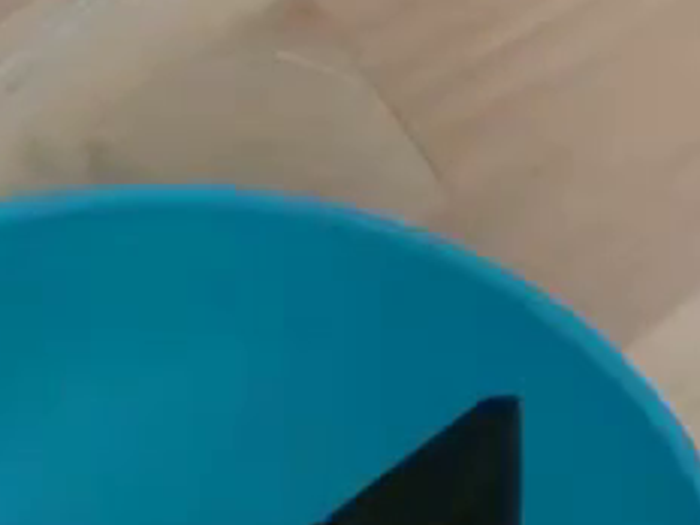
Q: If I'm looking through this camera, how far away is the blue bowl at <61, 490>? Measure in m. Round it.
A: 0.19 meters
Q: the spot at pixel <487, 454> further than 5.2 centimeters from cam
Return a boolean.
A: true
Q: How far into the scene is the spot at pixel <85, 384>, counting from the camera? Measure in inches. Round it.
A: 7 inches
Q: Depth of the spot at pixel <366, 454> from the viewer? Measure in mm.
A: 187 millimeters
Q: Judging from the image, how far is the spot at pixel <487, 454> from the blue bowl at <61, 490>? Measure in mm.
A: 122 millimeters
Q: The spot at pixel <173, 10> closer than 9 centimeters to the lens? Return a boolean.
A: false
